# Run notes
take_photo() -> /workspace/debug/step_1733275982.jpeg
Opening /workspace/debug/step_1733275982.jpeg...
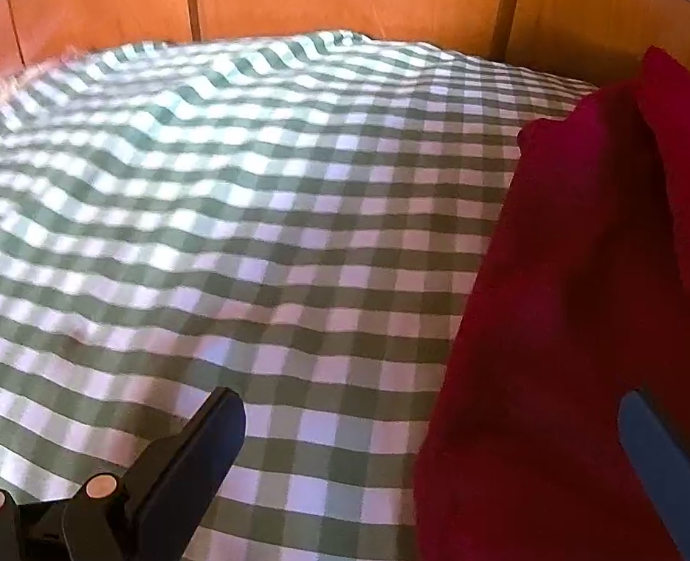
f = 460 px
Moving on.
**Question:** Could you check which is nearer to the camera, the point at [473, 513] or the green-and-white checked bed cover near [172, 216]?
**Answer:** The point at [473, 513] and the green-and-white checked bed cover near [172, 216] differ in depth, and the closer of them is the point at [473, 513].

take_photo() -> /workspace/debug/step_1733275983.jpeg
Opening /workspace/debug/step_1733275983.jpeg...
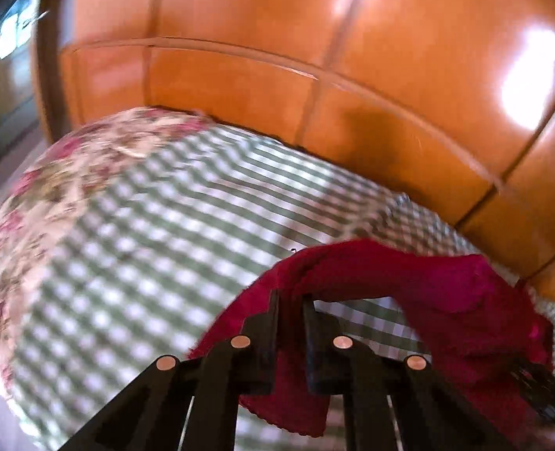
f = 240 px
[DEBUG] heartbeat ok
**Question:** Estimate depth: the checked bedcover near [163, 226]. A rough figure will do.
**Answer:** Seen from the camera, the checked bedcover near [163, 226] lies at a depth of 25 cm.

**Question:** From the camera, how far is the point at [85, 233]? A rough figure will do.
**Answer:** Seen from the camera, the point at [85, 233] lies at a depth of 21 cm.

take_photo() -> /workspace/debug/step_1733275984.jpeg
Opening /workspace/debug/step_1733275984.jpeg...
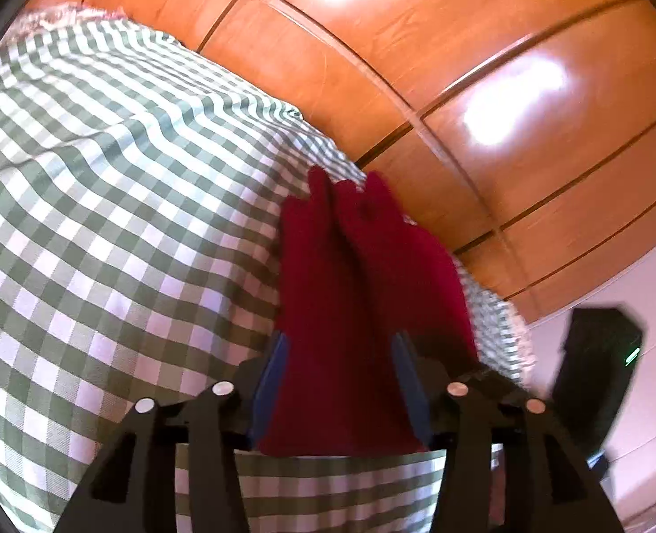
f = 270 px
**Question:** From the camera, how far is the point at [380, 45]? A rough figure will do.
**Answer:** In this image, the depth of the point at [380, 45] is roughly 33 cm.

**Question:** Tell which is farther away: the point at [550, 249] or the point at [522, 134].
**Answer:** Checking the point at [550, 249] against the point at [522, 134], the farther from the camera turns out to be the point at [550, 249].

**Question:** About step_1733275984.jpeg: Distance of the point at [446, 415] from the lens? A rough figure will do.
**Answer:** From where the picture was taken, the point at [446, 415] is about 7 cm away.

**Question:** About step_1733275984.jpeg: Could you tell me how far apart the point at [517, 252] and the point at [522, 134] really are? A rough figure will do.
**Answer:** The straight-line distance between the point at [517, 252] and the point at [522, 134] is 39 cm.

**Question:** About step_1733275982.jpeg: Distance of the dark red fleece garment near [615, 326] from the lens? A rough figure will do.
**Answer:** Along the camera's viewing axis, the dark red fleece garment near [615, 326] is 18 cm out.

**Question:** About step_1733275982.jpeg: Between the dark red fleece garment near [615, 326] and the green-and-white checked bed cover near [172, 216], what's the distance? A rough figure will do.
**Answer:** The straight-line distance between the dark red fleece garment near [615, 326] and the green-and-white checked bed cover near [172, 216] is 27 cm.

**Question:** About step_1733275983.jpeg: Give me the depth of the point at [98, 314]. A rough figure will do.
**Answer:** The point at [98, 314] has a depth from the camera of 17 cm.

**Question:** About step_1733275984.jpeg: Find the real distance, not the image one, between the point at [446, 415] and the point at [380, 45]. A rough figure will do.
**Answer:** The distance separating the point at [446, 415] and the point at [380, 45] is roughly 48 cm.

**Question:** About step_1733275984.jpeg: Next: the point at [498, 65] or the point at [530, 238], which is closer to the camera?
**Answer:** Of the point at [498, 65] and the point at [530, 238], the one in front from the camera's view is the point at [498, 65].

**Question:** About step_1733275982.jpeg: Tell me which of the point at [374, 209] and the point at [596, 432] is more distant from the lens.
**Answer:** Checking the point at [374, 209] against the point at [596, 432], the farther from the camera turns out to be the point at [374, 209].

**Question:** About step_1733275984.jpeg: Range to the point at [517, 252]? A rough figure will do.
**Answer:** The estimated depth of the point at [517, 252] from the camera is 68 cm.

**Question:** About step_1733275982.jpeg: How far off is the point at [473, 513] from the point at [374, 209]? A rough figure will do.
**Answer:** The direct distance between the point at [374, 209] and the point at [473, 513] works out to 19 cm.

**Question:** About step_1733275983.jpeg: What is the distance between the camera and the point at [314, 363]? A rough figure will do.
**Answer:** Along the camera's viewing axis, the point at [314, 363] is 7 cm out.

